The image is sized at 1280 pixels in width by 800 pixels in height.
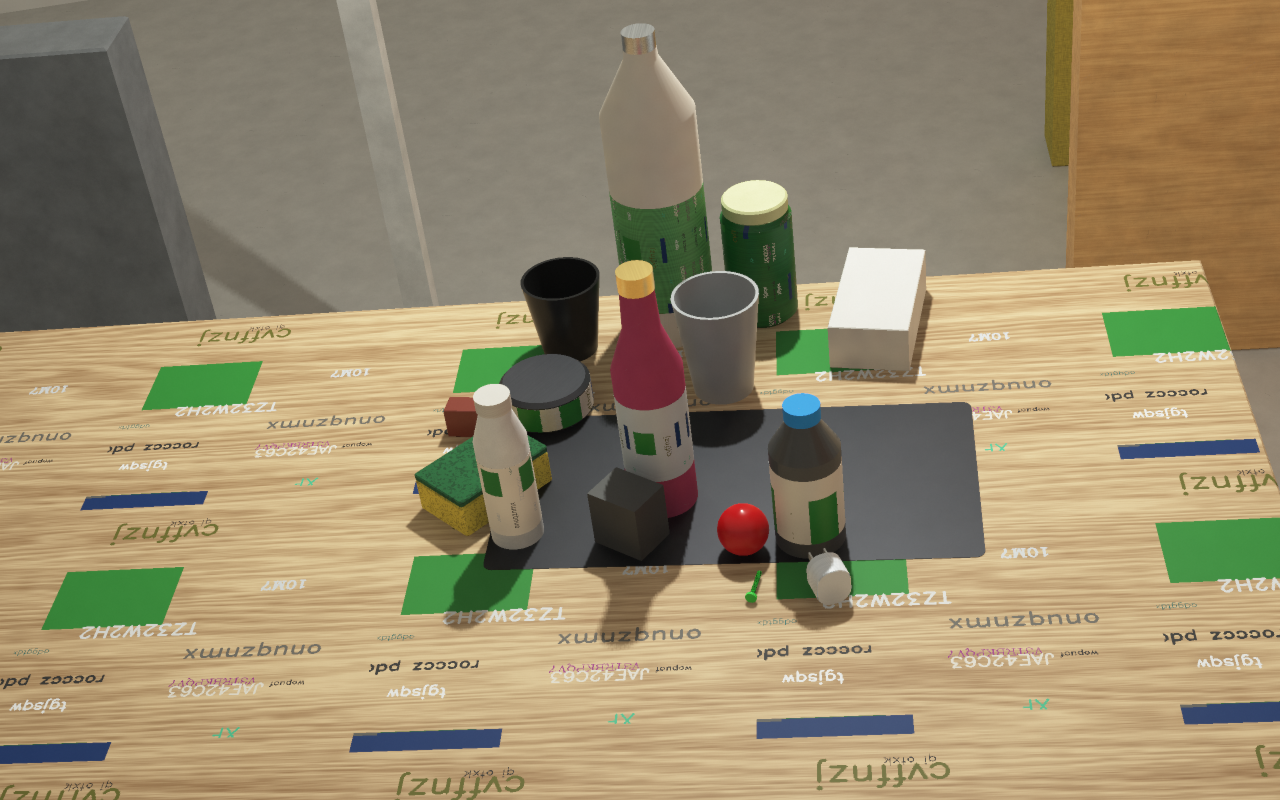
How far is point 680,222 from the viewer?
5.617 feet

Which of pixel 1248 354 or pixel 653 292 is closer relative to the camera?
pixel 653 292

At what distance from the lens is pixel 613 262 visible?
349.9 cm

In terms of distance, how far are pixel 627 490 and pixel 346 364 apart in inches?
16.46

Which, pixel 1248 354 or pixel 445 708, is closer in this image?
pixel 445 708

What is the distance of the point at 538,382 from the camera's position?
1.705 metres

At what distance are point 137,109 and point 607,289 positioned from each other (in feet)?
3.326

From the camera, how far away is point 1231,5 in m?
2.707

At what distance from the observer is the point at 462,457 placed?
1.619 metres

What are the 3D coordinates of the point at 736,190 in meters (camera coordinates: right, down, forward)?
(0.091, -0.198, 1.756)

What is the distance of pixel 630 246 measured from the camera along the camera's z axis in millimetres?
1734

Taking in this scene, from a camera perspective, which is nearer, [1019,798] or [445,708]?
[1019,798]

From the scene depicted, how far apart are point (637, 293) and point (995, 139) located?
2.399 m

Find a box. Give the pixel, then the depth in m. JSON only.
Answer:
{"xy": [877, 309], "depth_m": 1.721}

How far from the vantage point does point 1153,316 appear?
1.744 metres

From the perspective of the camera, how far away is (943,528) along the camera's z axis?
5.031ft

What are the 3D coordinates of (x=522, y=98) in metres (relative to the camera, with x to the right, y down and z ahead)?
(-0.258, -0.663, 4.092)

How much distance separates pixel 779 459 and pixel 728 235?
339mm
